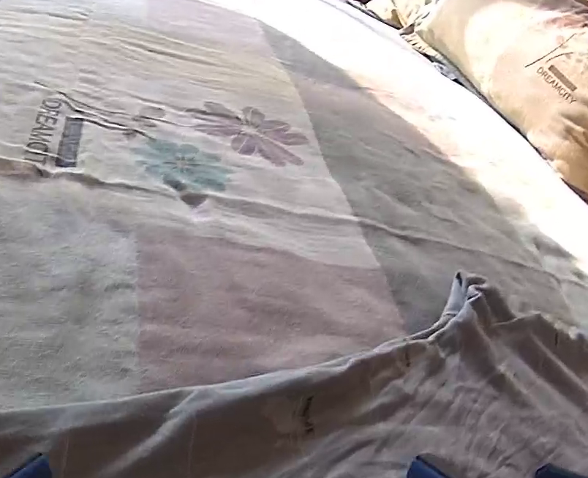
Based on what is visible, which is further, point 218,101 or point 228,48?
point 228,48

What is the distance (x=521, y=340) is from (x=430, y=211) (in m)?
0.167

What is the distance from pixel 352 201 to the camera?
449 mm

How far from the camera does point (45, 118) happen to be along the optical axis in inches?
14.10

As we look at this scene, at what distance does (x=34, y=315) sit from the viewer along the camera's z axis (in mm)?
224

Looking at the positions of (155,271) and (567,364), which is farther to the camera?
(567,364)

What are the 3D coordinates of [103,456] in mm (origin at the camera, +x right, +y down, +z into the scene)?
(-70, 79, 181)

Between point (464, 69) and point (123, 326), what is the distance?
1.117 m

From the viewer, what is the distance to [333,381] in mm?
255

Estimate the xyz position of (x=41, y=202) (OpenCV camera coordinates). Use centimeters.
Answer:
(-14.2, -2.4, 28.6)

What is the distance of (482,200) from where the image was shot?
23.87 inches

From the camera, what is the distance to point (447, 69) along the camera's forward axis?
121.6 cm

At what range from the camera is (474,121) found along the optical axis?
2.974ft

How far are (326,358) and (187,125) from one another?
241 millimetres

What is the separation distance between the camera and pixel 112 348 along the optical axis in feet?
0.760

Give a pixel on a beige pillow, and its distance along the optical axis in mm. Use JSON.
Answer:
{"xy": [559, 63], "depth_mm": 924}

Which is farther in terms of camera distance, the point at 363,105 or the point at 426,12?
the point at 426,12

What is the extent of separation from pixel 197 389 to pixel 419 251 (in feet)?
0.862

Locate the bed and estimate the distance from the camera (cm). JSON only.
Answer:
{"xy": [17, 246], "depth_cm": 25.2}
